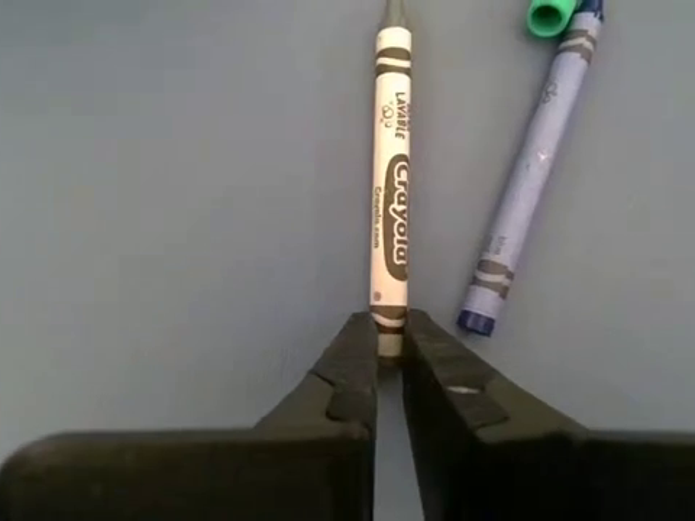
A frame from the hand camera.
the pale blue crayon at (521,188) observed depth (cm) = 11
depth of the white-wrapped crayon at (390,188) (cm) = 11
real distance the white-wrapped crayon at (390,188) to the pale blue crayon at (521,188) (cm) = 3
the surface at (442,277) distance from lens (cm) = 11
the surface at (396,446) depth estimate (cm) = 11
